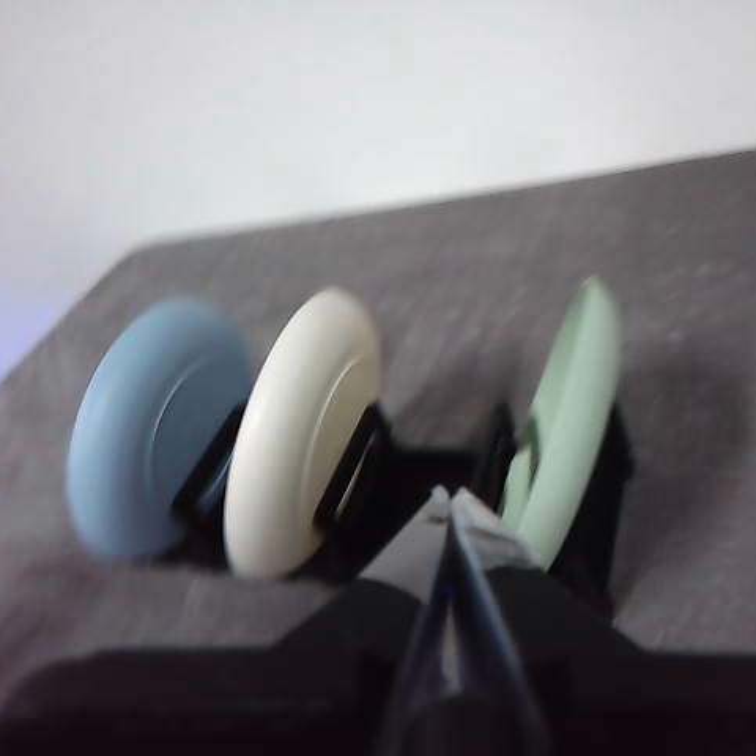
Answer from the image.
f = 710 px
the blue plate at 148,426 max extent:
184 mm
